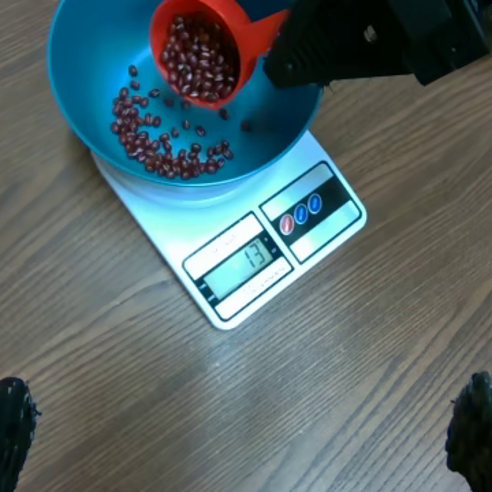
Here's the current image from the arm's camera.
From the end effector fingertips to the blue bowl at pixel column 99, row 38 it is 0.284 meters.
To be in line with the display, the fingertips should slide 0.003 meters left.
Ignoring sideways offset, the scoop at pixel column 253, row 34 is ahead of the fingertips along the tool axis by 0.184 meters.
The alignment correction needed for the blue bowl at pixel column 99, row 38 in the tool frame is 0.102 meters left and 0.067 meters up.
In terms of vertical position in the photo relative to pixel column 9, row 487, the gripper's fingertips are further up.
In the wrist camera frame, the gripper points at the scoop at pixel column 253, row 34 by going up.
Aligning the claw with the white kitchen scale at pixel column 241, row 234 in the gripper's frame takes 0.007 meters left and 0.065 meters down.
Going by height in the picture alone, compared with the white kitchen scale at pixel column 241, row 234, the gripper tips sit lower.
